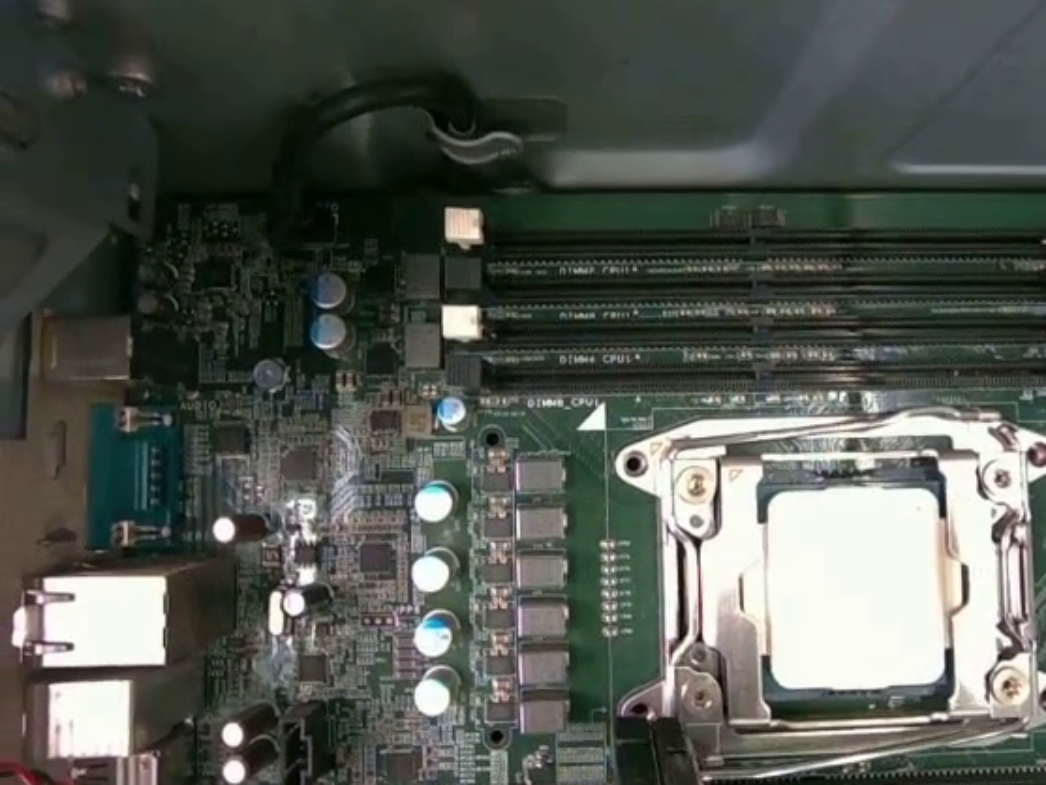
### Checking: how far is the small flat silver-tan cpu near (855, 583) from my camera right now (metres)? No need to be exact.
0.16 metres

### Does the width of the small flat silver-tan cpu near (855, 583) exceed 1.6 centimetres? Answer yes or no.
Yes

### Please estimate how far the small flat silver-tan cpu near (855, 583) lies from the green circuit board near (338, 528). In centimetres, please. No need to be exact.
11 centimetres

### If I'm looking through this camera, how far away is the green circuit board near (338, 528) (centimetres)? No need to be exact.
17 centimetres

